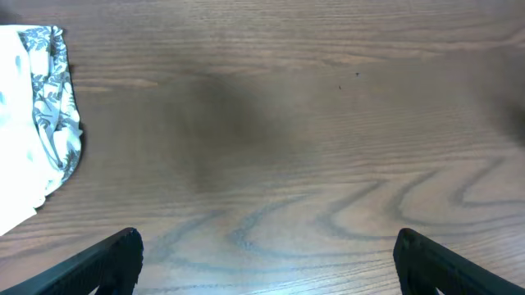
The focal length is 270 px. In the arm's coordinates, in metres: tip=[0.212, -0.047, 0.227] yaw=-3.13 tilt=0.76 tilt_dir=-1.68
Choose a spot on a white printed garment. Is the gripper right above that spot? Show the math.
White printed garment: pixel (41, 132)
Where the gripper would land: (240, 232)
Offset right in the image ≈ -0.218 m
Offset up in the image ≈ 0.100 m
Image right, in the arm's axes = (cos(yaw), sin(yaw)) = (cos(-3.13), sin(-3.13)) = (-1.000, -0.012)
Image up, in the arm's axes = (-sin(yaw), cos(yaw)) = (0.012, -1.000)
Move = offset right * image right + offset up * image up = -0.218 * (-1.000, -0.012) + 0.100 * (0.012, -1.000) = (0.219, -0.097) m
New position = tip + move = (0.212, -0.047) + (0.219, -0.097) = (0.431, -0.144) m
Distance to move = sqrt(0.219^2 + (-0.097)^2) = 0.240 m
Lined up (within 0.02 m)? 0.240 >= 0.02, so no
